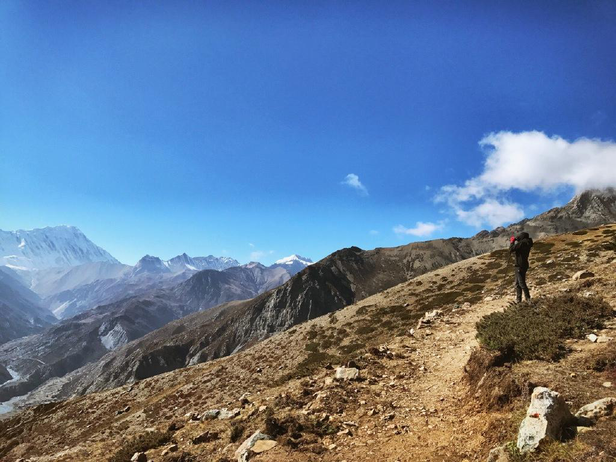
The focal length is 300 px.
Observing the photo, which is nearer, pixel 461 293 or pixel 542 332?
pixel 542 332

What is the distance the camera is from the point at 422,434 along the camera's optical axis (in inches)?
377

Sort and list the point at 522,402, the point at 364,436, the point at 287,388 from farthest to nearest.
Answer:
1. the point at 287,388
2. the point at 364,436
3. the point at 522,402

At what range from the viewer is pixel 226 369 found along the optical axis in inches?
1405

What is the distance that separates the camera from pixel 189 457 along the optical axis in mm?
12141

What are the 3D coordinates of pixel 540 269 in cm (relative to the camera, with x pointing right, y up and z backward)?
(2631, -432, -3391)

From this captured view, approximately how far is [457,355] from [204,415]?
1427cm

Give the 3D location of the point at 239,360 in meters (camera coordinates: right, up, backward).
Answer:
(-8.63, -16.39, -37.88)

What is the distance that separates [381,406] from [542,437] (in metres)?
6.51

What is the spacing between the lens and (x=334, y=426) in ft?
36.4

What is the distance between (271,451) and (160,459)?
20.4ft

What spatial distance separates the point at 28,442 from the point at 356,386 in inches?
1932

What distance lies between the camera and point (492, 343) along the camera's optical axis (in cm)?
1228

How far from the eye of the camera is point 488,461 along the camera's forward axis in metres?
7.15

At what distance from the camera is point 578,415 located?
702 centimetres

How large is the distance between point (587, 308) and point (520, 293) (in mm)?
6493

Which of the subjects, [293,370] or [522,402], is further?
[293,370]

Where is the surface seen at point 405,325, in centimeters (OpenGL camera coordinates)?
(1033, -1001, -3186)

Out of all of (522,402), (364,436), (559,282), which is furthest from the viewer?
(559,282)

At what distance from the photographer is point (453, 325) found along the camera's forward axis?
21.3 m

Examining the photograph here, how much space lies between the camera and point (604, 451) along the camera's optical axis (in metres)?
5.73

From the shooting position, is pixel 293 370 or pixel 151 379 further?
pixel 151 379

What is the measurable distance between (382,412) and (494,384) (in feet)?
13.6
